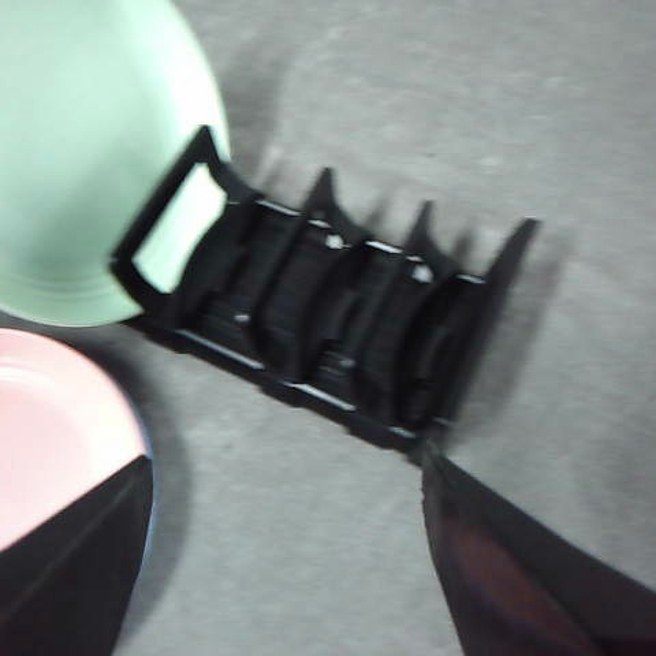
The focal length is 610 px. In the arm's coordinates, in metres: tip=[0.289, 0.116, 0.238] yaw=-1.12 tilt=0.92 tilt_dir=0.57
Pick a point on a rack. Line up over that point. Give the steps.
Rack: at (342, 321)
Spot straight below the gripper: (344, 607)
Gap right in the picture ≈ 0.007 m
Gap up in the picture ≈ 0.147 m
Picture right, in the arm's axes = (cos(yaw), sin(yaw)) = (cos(-1.12), sin(-1.12)) = (0.436, -0.900)
Picture up, in the arm's axes = (-sin(yaw), cos(yaw)) = (0.900, 0.436)
Move = gap right × picture right + gap up × picture up = 0.007 × (0.436, -0.900) + 0.147 × (0.900, 0.436) = (0.135, 0.058) m
Target = tip + move = (0.289, 0.116) + (0.135, 0.058) = (0.424, 0.174) m
Length of the move = √(0.135² + 0.058²) = 0.147 m
Lined up to begin with (within 0.02 m)? 0.147 ≥ 0.02, so no
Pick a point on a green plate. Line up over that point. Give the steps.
Green plate: at (15, 152)
Spot straight below the gripper: (344, 607)
Gap right in the picture ≈ -0.155 m
Gap up in the picture ≈ 0.202 m
Picture right, in the arm's axes = (cos(yaw), sin(yaw)) = (cos(-1.12), sin(-1.12)) = (0.436, -0.900)
Picture up, in the arm's axes = (-sin(yaw), cos(yaw)) = (0.900, 0.436)
Move = gap right × picture right + gap up × picture up = -0.155 × (0.436, -0.900) + 0.202 × (0.900, 0.436) = (0.114, 0.228) m
Target = tip + move = (0.289, 0.116) + (0.114, 0.228) = (0.403, 0.344) m
Length of the move = √(0.114² + 0.228²) = 0.255 m
Lined up to begin with (within 0.02 m)? 0.255 ≥ 0.02, so no
